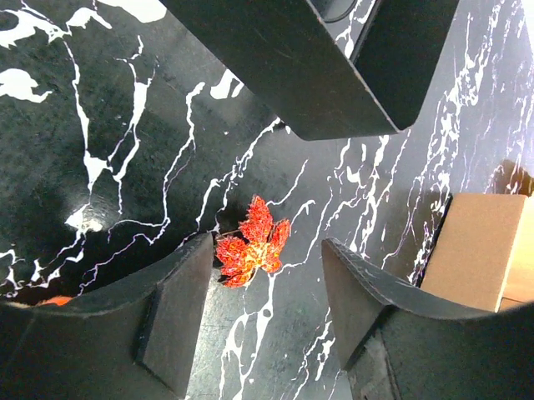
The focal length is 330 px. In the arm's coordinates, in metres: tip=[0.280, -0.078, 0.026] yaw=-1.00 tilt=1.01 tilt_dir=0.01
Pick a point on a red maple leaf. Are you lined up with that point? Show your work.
Red maple leaf: pixel (252, 242)
Where the gripper would land if it went straight down: (247, 241)
Offset right in the image ≈ 0.003 m
Offset up in the image ≈ -0.001 m
Image right, in the arm's axes = (cos(yaw), sin(yaw)) = (cos(-1.00), sin(-1.00)) = (0.540, -0.841)
Image up, in the arm's axes = (-sin(yaw), cos(yaw)) = (0.841, 0.540)
Move = offset right * image right + offset up * image up = 0.003 * (0.540, -0.841) + (-0.001) * (0.841, 0.540) = (0.001, -0.003) m
New position = tip + move = (0.280, -0.078) + (0.001, -0.003) = (0.281, -0.081) m
Distance to move = sqrt(0.001^2 + (-0.003)^2) = 0.003 m
Lined up (within 0.02 m)? 0.003 < 0.02, so yes
